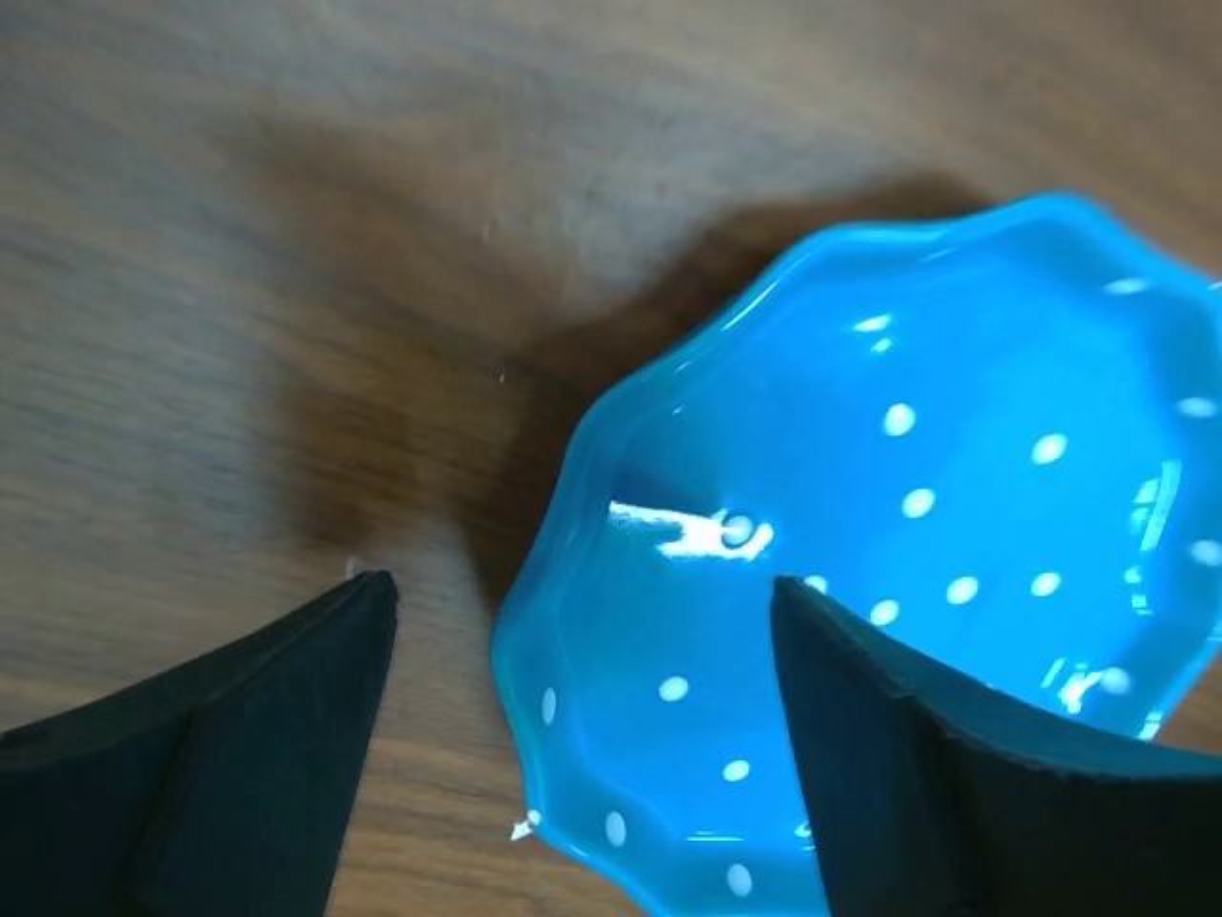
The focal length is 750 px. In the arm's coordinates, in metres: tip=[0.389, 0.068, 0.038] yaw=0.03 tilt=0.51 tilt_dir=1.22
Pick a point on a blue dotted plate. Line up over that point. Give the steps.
Blue dotted plate: pixel (951, 421)
Spot straight below the gripper: (576, 570)
Gap right in the picture ~ 0.089 m
Gap up in the picture ~ 0.025 m
Picture right, in the arm's axes = (cos(yaw), sin(yaw)) = (cos(0.03), sin(0.03)) = (1.000, 0.030)
Picture up, in the arm's axes = (-sin(yaw), cos(yaw)) = (-0.030, 1.000)
Move = gap right * picture right + gap up * picture up = 0.089 * (1.000, 0.030) + 0.025 * (-0.030, 1.000) = (0.088, 0.028) m
Target = tip + move = (0.389, 0.068) + (0.088, 0.028) = (0.477, 0.096) m
Length of the move = sqrt(0.088**2 + 0.028**2) = 0.092 m
Lined up before moving (within 0.02 m)? 0.092 >= 0.02, so no
